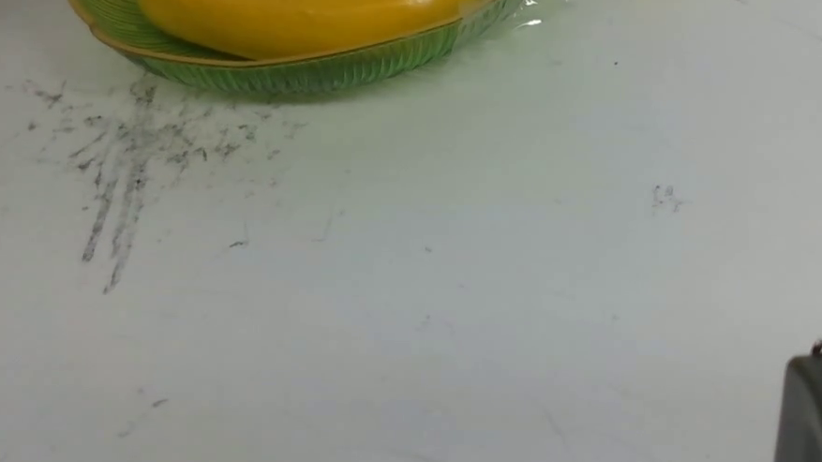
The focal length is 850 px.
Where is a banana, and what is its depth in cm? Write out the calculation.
Position in the image: (259, 18)
Edges: (145, 16), (476, 2)
Size in the image = √((476 − 145)² + (16 − 2)²) = 331 px
Actual size ≈ 16.2 cm
Distance = focal length × actual size ÷ size in the image = 850 × 16.2 ÷ 331 = 41.6 cm
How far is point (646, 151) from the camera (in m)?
0.334
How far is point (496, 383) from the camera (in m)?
0.263
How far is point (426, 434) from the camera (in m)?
0.253
